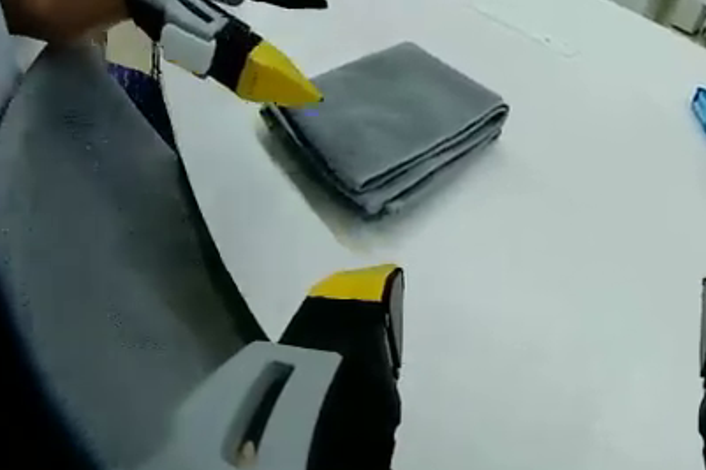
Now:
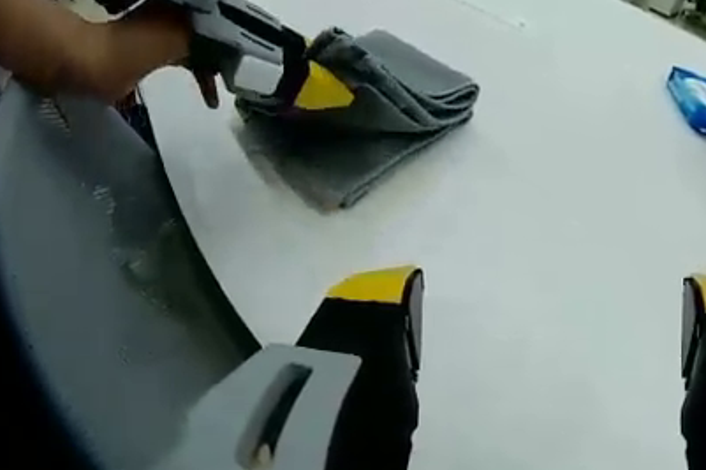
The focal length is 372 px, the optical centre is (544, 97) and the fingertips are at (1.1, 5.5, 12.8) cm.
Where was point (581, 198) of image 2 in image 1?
[607, 216]
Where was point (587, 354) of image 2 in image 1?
[603, 366]
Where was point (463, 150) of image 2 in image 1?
[492, 166]
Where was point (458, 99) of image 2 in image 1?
[488, 118]
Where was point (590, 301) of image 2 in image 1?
[610, 315]
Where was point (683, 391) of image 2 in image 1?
[702, 390]
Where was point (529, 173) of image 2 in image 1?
[556, 191]
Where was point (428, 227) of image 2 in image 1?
[455, 241]
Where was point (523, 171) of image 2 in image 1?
[551, 189]
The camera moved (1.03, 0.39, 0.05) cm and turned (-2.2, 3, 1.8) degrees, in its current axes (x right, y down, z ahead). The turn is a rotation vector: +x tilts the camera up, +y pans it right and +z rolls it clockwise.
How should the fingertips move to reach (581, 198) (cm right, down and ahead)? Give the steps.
In image 1: (607, 216)
Lens distortion: small
With the camera's turn undone = (607, 216) rotated by (2.2, -3, -1.8) degrees = (590, 198)
Disparity in x = 590 - 581 = 9 px, too small to triangulate
Depth: about 33.7 cm
Right of the camera: about 3.5 cm
Down from the camera: about 9.4 cm
From the fingertips = (right, down, depth) - fingertips = (3.5, 9.4, 33.7) - (1.1, 5.5, 12.8) = (2.4, 3.9, 20.9) cm
Between the fingers? no
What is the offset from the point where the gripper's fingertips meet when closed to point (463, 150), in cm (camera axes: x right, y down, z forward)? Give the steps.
In image 1: (492, 166)
Lens distortion: too large to triangulate
Depth: about 34.5 cm
Right of the camera = (x - centre x) * depth / focal length = (463 - 544) * 34.5 / 372 = -7.5 cm
Down from the camera = (y - centre y) * depth / focal length = (150 - 97) * 34.5 / 372 = 4.9 cm
From the fingertips = (right, down, depth) - fingertips = (-7.5, 4.9, 34.5) - (1.1, 5.5, 12.8) = (-8.6, -0.6, 21.7) cm
Between the fingers? no
